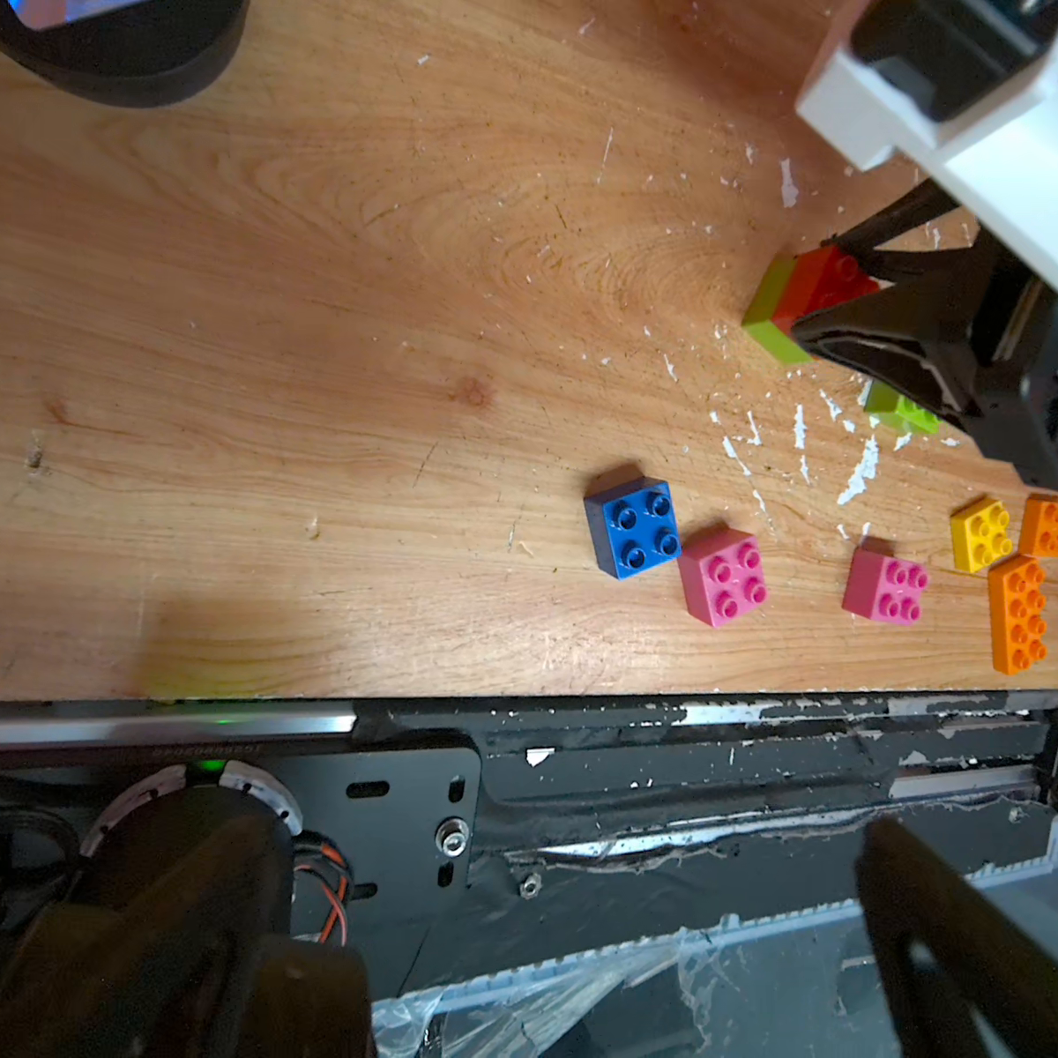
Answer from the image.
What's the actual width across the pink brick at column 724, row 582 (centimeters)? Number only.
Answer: 3.6
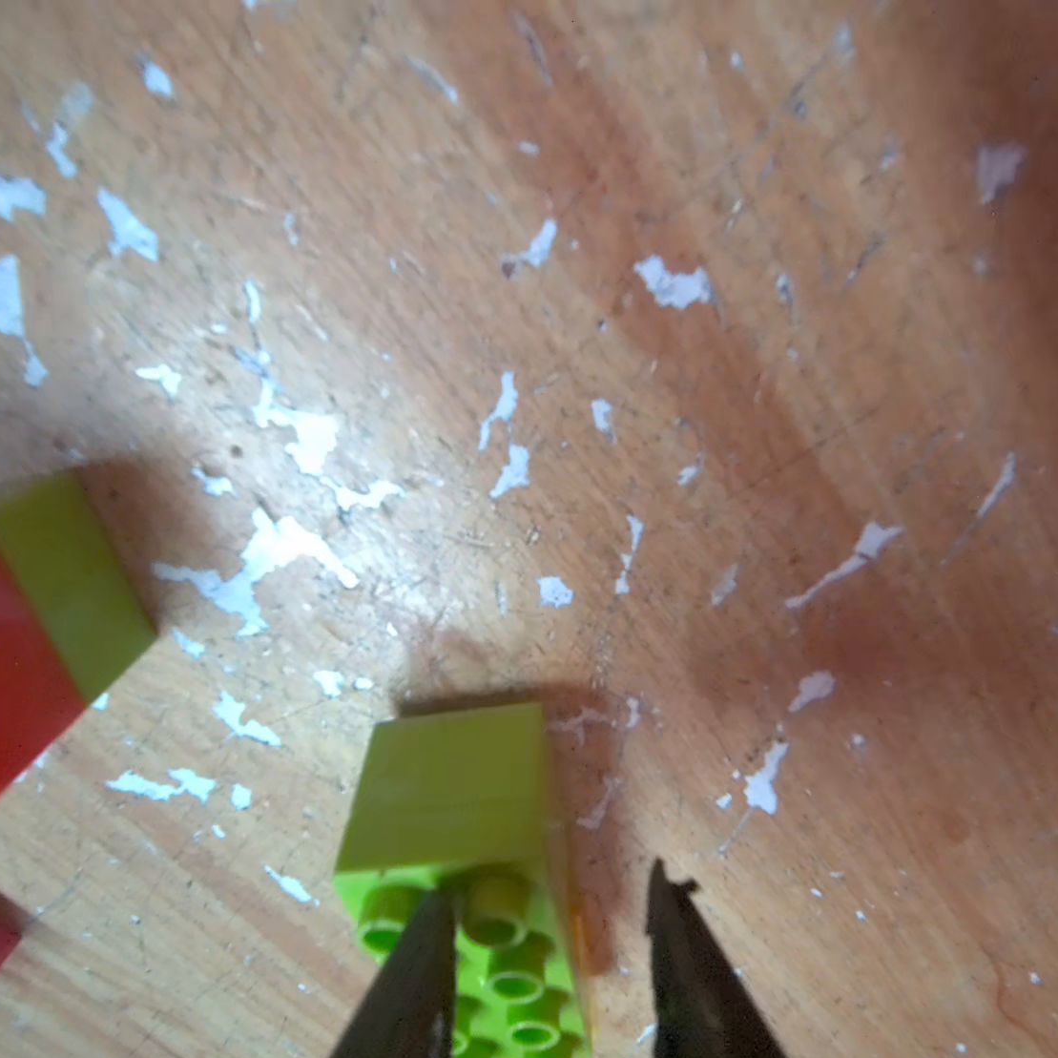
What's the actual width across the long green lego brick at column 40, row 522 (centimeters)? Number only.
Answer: 1.5
